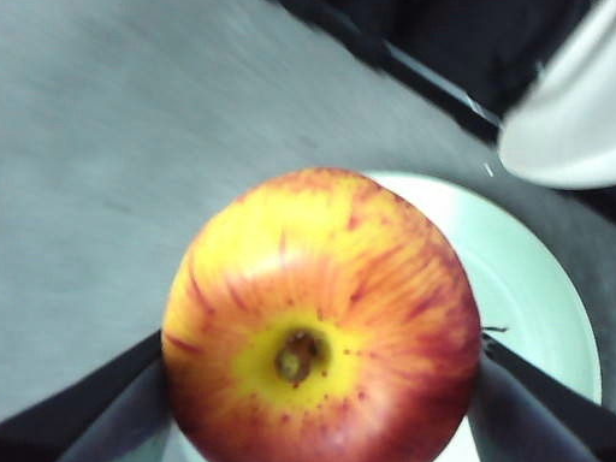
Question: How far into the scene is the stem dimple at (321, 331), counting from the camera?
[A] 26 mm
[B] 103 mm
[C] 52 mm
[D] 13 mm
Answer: B

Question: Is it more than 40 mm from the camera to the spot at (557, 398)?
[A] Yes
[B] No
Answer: A

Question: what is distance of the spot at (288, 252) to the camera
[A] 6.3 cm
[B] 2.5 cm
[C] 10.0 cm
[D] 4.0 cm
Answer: C

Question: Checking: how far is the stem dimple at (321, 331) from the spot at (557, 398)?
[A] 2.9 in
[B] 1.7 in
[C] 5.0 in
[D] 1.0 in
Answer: B

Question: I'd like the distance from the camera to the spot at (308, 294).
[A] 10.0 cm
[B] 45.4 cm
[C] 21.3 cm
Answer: A

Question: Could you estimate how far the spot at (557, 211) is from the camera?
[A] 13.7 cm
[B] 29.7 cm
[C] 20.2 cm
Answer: B

